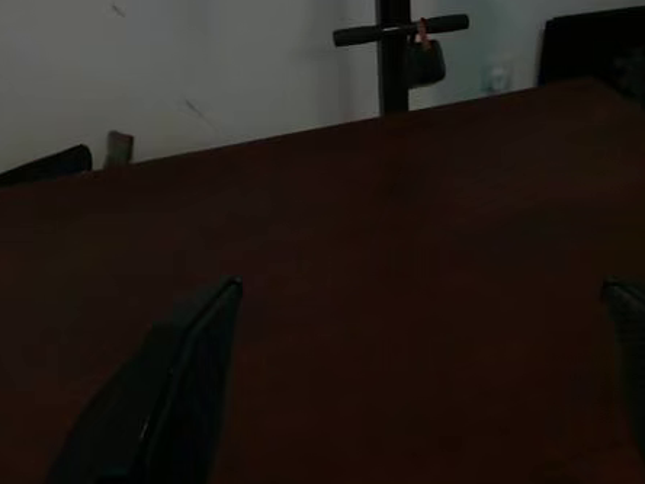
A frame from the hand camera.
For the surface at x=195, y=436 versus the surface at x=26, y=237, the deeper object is the surface at x=26, y=237.
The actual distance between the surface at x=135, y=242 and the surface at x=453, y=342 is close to 217 millimetres.
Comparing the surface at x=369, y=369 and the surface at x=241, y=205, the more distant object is the surface at x=241, y=205.
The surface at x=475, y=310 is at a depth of 295 millimetres.
